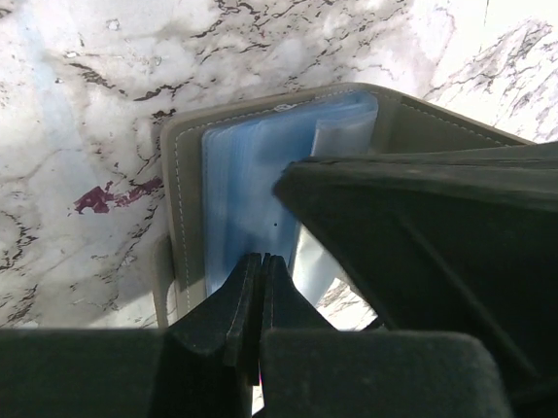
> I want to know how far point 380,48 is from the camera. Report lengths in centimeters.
15.2
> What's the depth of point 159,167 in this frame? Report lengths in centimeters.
11.6
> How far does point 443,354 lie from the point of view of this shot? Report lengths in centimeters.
3.2
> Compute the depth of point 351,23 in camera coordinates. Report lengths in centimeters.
13.6
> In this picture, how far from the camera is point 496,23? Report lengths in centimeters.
19.9
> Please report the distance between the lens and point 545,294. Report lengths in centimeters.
7.3
